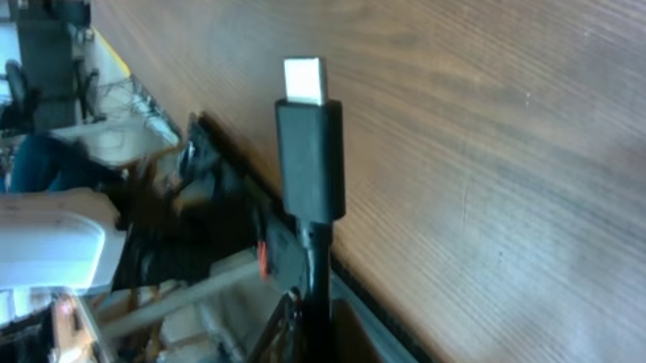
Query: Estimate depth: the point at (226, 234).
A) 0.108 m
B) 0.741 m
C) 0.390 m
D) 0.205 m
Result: C
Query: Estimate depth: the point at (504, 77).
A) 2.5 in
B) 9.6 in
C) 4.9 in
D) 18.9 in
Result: B
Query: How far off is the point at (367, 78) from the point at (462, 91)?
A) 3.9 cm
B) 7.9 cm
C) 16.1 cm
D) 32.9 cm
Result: B
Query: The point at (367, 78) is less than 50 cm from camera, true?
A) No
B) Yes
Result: B
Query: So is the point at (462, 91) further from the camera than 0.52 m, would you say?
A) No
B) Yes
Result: A
